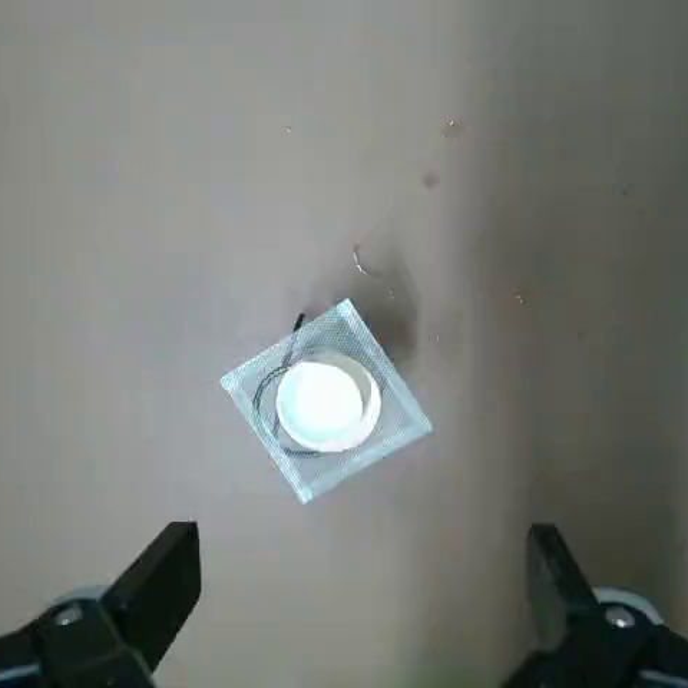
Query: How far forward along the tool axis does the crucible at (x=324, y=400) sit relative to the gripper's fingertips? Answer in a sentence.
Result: The remaining forward travel before the fingers are even with the crucible at (x=324, y=400) is 10.7 in.
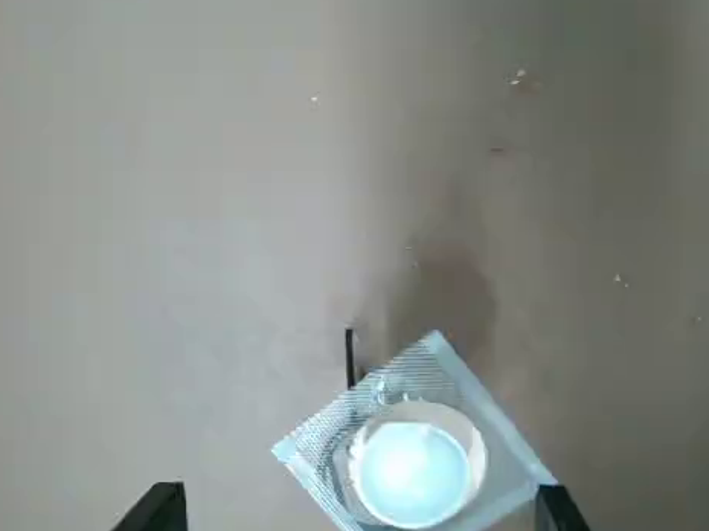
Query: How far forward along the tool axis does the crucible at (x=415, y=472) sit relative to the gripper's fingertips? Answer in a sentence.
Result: The remaining forward travel before the fingers are even with the crucible at (x=415, y=472) is 6.9 in.
